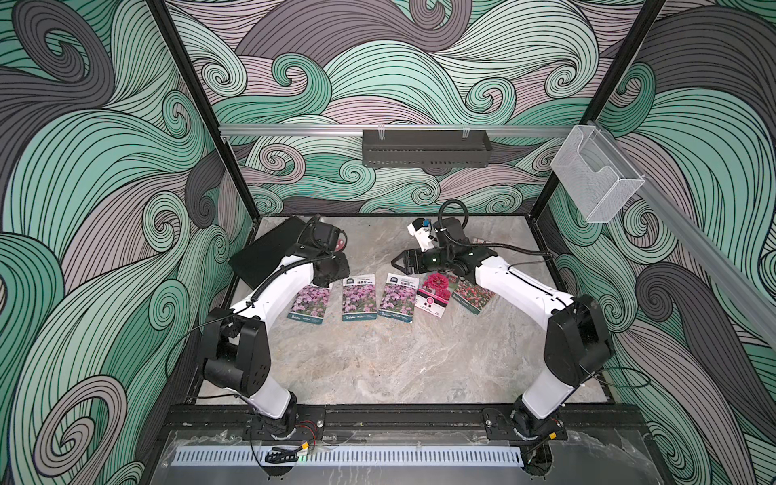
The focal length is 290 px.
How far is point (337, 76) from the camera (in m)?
0.862
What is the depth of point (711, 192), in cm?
60.2
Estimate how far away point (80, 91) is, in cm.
55.7
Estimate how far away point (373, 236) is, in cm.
116.8
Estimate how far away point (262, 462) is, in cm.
70.3
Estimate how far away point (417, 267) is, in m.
0.749
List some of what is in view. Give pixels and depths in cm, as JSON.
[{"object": "black base rail", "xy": [180, 423], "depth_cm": 75.5}, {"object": "white slotted cable duct", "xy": [213, 456], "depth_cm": 71.1}]
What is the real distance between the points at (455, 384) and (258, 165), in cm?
98.8
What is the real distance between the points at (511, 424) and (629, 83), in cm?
96.3
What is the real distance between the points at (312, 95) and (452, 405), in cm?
98.1
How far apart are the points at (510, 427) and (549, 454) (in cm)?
9.8
